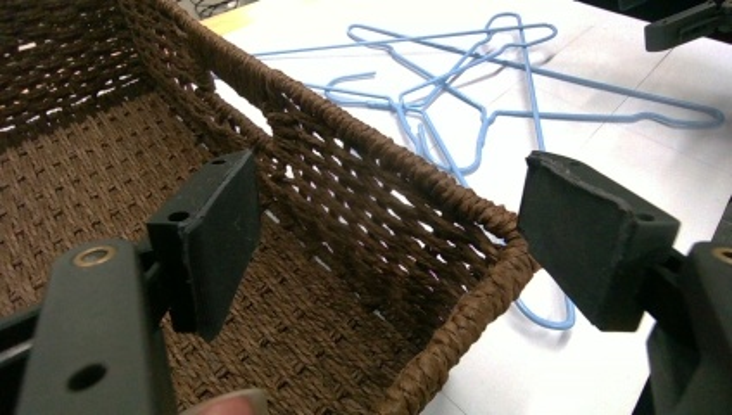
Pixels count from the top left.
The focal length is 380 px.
| point (x=518, y=114) distance from viewpoint (centimeters) | 35.2 |
| measured depth of point (x=309, y=95) (centimeters) | 17.1 |
| point (x=674, y=31)/point (x=334, y=71) farther from lens | point (x=334, y=71) |
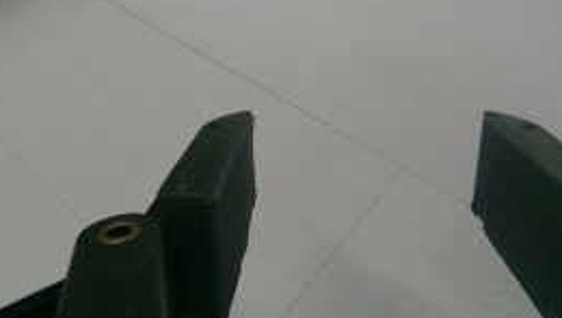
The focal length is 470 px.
| point (x=400, y=126) distance from viewpoint (centimeters) | 18.7 |
| measured depth of point (x=135, y=27) (centimeters) | 25.8 |
| point (x=537, y=303)/point (x=27, y=100) farther from lens | point (x=27, y=100) |
